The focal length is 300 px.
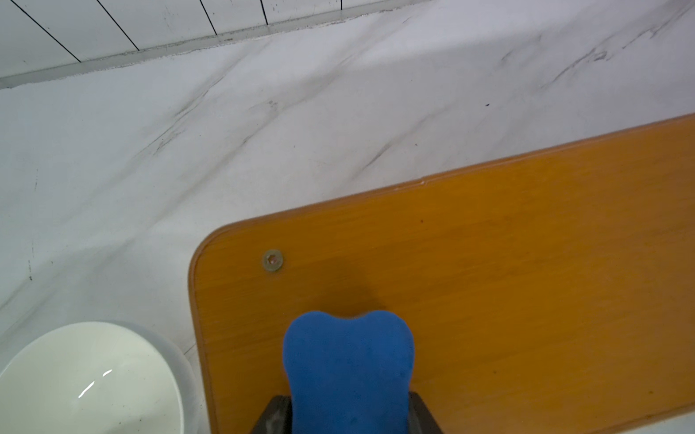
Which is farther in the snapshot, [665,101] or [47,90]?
[665,101]

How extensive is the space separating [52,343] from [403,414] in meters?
0.214

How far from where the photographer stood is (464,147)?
267mm

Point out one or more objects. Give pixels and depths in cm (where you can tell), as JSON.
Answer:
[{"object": "blue whiteboard eraser", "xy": [350, 374]}, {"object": "orange-brown shelf", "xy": [540, 269], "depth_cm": 11.1}]

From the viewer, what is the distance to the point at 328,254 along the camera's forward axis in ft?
0.343

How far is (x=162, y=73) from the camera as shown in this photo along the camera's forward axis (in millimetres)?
271

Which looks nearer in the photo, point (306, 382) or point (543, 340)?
point (306, 382)

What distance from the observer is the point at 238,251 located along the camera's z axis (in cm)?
10.2

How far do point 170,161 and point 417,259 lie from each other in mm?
237

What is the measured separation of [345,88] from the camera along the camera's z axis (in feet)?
0.898

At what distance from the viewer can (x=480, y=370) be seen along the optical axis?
0.100 m

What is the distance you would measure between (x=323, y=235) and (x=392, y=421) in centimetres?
5.7

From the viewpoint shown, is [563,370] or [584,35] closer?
[563,370]

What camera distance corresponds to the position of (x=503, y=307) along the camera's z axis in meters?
0.107

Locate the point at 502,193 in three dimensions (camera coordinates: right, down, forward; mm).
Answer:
(59, -8, 117)

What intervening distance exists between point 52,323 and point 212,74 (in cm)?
23.2

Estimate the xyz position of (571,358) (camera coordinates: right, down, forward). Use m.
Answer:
(0.077, 0.046, 0.104)

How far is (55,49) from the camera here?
10.24 inches
